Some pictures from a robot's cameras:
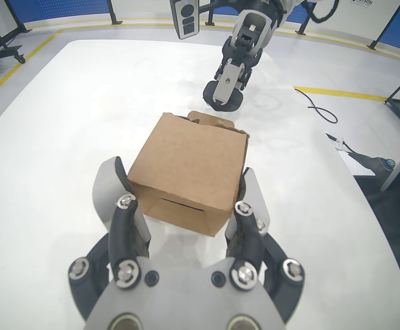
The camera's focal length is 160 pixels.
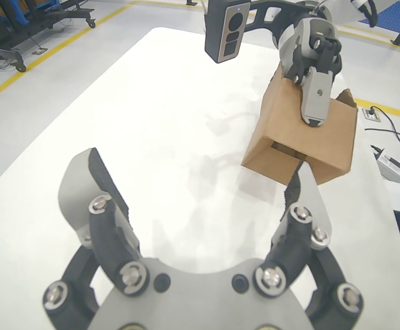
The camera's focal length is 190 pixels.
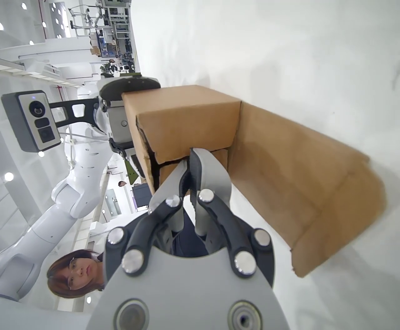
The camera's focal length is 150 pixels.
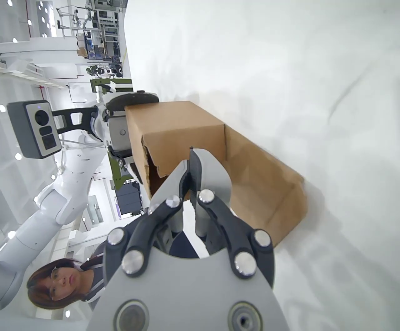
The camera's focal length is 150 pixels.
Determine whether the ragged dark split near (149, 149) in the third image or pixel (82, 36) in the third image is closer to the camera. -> That's the ragged dark split near (149, 149) in the third image.
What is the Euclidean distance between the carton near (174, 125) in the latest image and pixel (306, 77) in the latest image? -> 9.2 cm
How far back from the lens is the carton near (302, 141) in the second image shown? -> It's roughly 15.7 cm from the lens.
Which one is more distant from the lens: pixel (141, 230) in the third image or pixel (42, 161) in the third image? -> It's pixel (42, 161) in the third image.
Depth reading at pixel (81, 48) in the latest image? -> 391.6 cm or so.
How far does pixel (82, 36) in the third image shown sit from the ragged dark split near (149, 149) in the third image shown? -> My estimate is 612.0 cm.
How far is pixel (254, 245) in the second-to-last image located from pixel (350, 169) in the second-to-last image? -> Roughly 5.2 cm in a straight line.
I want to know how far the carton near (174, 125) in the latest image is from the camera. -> Around 12.5 cm.
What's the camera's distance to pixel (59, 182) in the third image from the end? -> Approximately 26.2 cm.
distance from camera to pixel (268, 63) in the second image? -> 48.3 cm.
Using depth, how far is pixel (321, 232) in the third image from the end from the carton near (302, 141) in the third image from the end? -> approx 9.9 cm
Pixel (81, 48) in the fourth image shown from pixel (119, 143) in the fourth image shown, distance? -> I get 571.5 cm.
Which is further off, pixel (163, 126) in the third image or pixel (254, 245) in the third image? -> That's pixel (163, 126) in the third image.
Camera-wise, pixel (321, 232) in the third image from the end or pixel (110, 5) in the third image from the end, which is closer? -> Pixel (321, 232) in the third image from the end is closer.
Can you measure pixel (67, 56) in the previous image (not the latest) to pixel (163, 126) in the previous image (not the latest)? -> About 620.4 cm apart.
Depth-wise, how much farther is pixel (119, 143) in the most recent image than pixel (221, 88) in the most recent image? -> Something like 6.9 cm.
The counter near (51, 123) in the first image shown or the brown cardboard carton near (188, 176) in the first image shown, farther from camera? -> The counter, I'd say.
